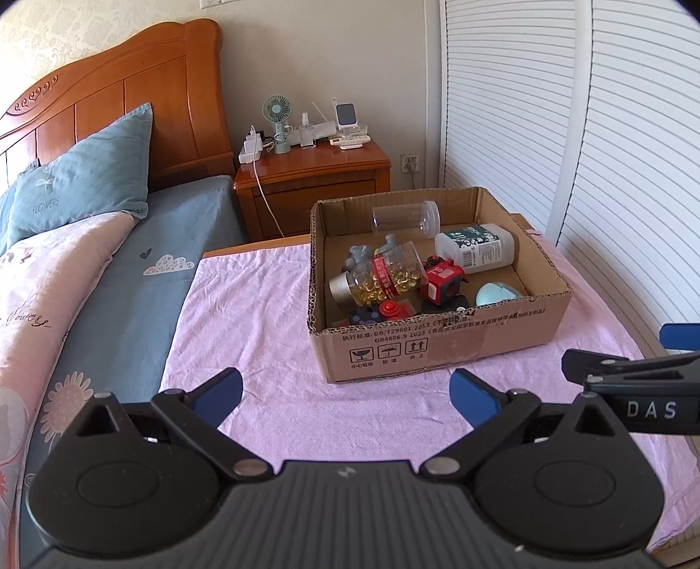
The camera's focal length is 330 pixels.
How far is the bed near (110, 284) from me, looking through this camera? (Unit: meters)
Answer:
Somewhere near 0.605 m.
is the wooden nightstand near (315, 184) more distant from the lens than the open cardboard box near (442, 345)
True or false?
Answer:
True.
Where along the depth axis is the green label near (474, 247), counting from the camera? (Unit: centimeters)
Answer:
Approximately 34.6 cm.
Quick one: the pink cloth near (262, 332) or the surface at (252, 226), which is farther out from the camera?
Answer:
Looks like the surface at (252, 226).
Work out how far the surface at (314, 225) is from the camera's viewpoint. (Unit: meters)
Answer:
0.390 m.
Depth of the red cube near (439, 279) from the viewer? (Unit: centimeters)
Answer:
It's 32.3 cm away.
